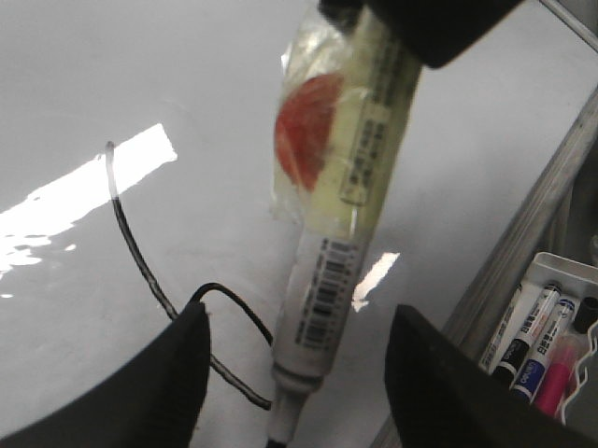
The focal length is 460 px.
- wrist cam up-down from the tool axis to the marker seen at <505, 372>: down: 0.19 m
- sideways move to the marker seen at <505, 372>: right: 0.17 m
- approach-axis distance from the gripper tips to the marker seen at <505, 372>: 0.20 m
